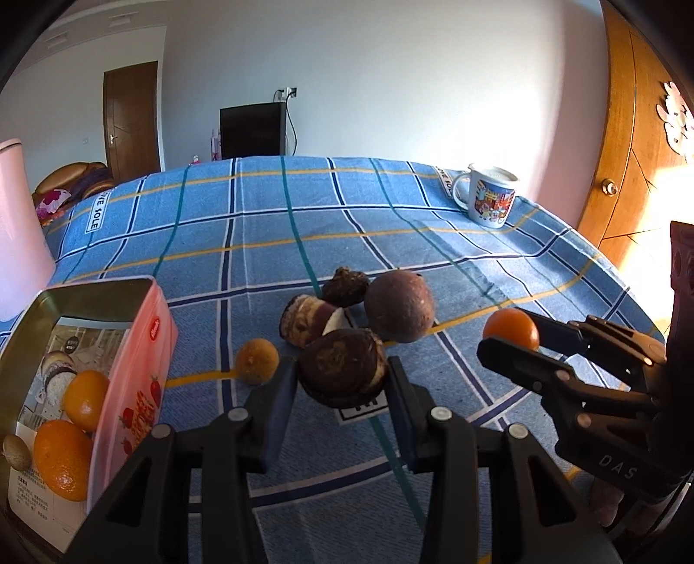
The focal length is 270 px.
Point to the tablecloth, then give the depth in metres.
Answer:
(269, 226), 0.305 metres

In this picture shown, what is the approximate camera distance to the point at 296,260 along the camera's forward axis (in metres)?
0.252

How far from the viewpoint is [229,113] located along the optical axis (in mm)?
1481

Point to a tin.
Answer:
(109, 346)

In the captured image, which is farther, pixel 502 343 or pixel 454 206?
pixel 454 206

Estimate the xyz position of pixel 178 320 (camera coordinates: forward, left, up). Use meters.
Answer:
(0.179, 0.126, -0.018)

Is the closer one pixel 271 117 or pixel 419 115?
pixel 419 115

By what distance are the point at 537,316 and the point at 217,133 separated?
249.6 cm

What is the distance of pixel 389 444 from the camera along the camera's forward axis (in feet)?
0.406

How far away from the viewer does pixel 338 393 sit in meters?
0.101

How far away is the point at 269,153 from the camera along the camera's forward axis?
1.448 meters

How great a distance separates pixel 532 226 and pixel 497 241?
0.111 metres

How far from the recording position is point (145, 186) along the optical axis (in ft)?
0.981

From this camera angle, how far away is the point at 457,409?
0.463 ft

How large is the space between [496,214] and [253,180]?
39.8 cm

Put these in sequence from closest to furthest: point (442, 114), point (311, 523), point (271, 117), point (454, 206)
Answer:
point (311, 523) → point (454, 206) → point (442, 114) → point (271, 117)

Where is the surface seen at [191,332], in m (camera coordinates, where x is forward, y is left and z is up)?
(0.171, 0.107, -0.026)

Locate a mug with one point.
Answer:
(488, 195)

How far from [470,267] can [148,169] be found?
4.552m

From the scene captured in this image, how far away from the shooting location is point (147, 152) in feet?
9.159
